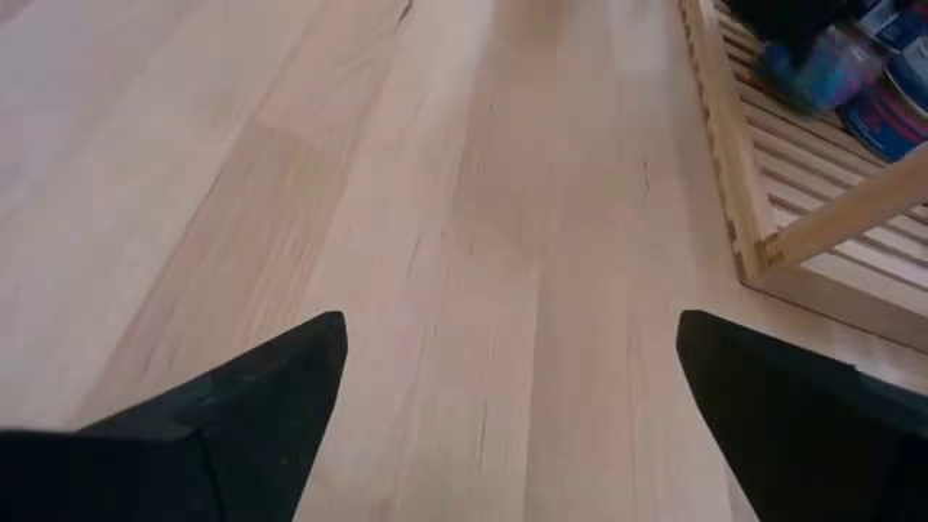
Your fingertips get to the tuna can at pixel 885,118 if you move the hand 33 centimetres to the right, 3 centimetres up and 30 centimetres forward.
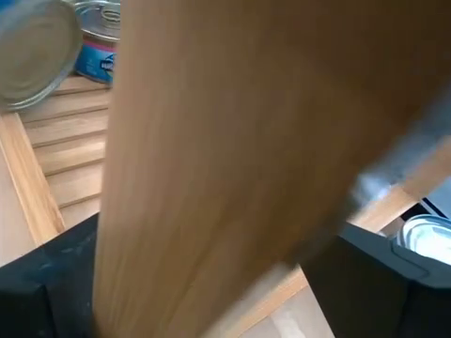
Your fingertips get to the can at pixel 100,71 if you move the hand 8 centimetres to the left, 4 centimetres up and 16 centimetres forward.
